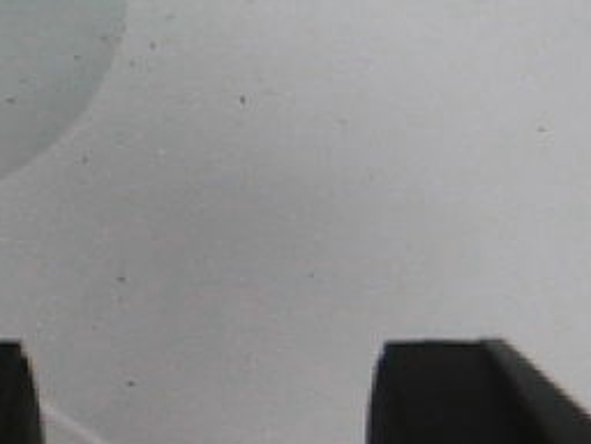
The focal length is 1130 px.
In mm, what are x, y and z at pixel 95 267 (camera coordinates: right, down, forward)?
(-58, 13, 326)

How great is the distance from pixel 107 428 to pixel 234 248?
62 mm

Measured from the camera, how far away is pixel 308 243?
335 millimetres

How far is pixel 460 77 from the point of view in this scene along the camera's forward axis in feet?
1.145

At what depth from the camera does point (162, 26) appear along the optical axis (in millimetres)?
340

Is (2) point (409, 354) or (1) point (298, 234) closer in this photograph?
(2) point (409, 354)

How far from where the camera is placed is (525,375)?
10.8 centimetres

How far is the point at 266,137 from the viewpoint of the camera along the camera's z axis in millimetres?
339

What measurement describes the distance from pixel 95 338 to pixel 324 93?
0.099 metres

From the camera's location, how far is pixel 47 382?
32.0 cm

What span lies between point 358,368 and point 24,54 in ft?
0.441

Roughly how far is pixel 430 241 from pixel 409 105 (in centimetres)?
4.1

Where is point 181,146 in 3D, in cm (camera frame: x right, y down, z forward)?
(-3.4, -2.2, 33.5)

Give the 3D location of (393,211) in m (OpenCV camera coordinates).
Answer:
(0.029, -0.003, 0.339)

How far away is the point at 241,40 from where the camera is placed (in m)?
0.343

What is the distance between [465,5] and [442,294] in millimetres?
89

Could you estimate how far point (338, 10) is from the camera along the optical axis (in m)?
0.348

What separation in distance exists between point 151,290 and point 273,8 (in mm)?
94

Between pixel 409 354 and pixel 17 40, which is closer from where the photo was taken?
pixel 409 354

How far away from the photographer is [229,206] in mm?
334
